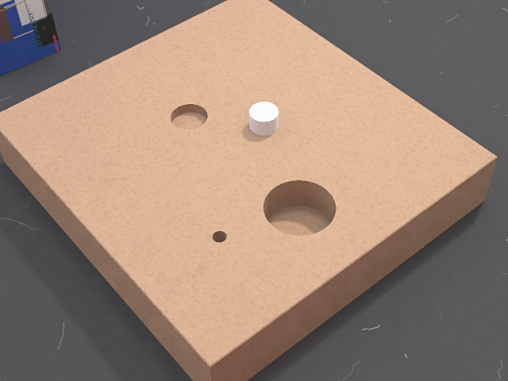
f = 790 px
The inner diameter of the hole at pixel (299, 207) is 34 mm.
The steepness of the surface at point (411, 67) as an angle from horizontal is 0°.
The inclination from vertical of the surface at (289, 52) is 90°.
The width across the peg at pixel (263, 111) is 14 mm.
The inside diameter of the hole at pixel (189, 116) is 19 mm.
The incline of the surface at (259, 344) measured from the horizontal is 90°.
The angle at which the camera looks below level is 48°.
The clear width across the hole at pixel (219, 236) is 7 mm.
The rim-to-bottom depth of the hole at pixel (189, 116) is 6 mm.
